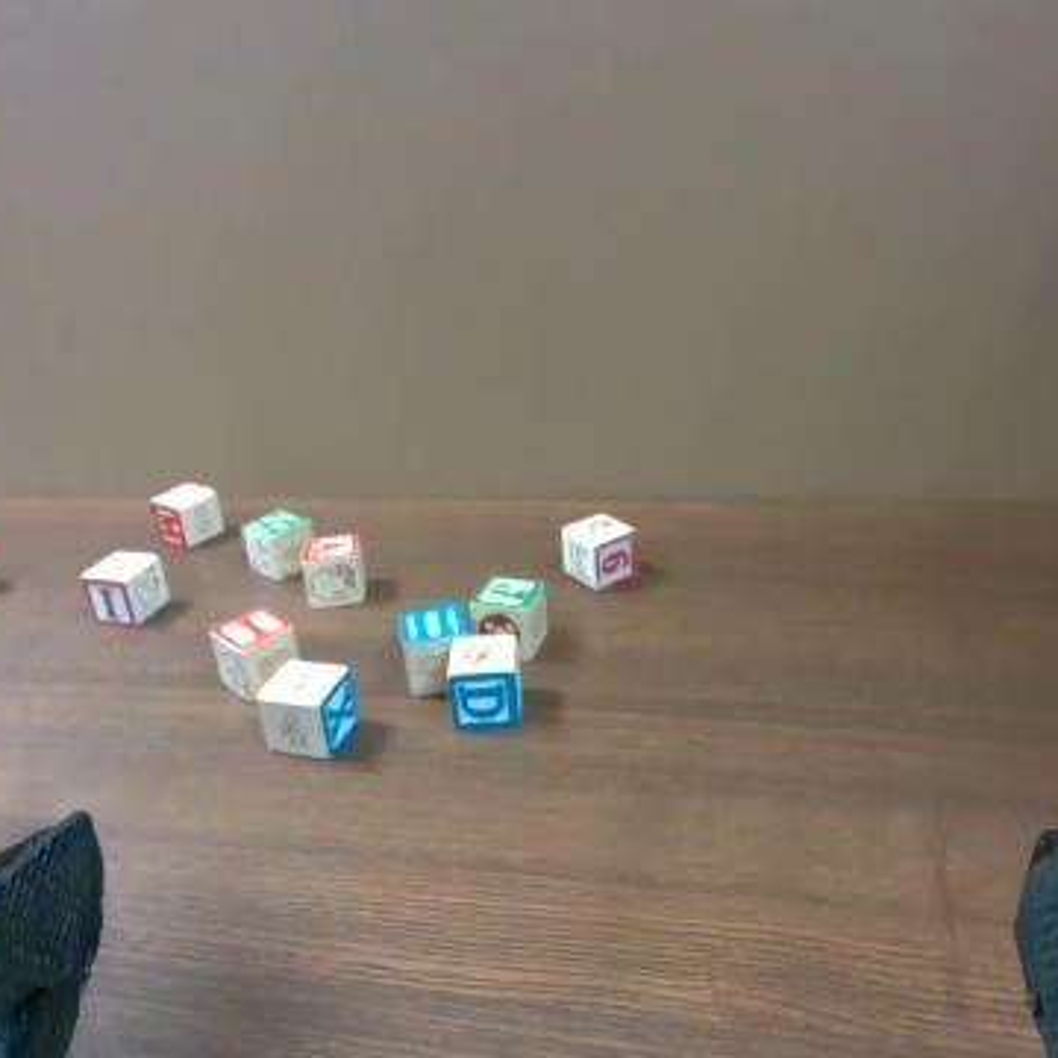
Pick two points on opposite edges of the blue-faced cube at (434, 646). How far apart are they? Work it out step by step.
Physical span ≈ 4.2 cm
Opposite edges: (434, 603), (434, 695)
Span in pixels = 695 − 603 = 92 px
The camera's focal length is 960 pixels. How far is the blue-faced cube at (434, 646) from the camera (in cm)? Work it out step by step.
Depth = focal length × physical span / span in pixels = 960 × 4.2 / 92 = 43.8 cm
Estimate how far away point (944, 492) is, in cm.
61.1
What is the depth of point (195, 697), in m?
0.454
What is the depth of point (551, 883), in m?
0.334
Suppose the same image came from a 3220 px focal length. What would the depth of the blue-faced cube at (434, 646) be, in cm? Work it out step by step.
Depth = focal length × physical span / span in pixels = 3220 × 4.2 / 92 = 147.0 cm
